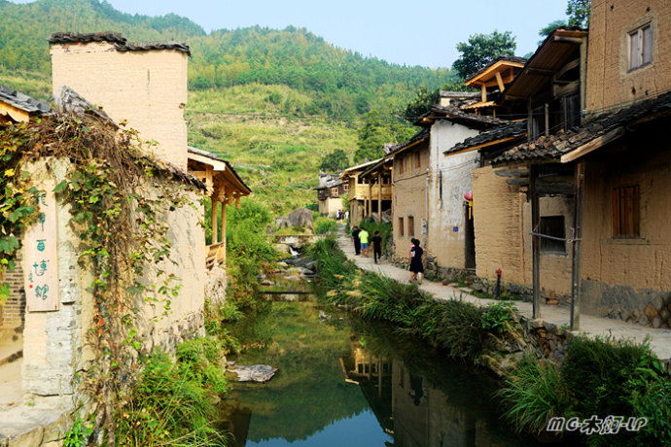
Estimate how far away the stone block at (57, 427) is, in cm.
367.2
